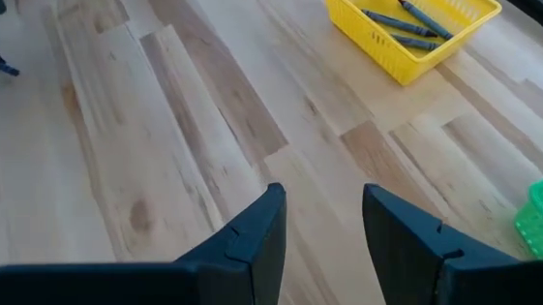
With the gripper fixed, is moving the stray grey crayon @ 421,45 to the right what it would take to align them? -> Nope.
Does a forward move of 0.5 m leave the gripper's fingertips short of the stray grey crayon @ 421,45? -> Nope.
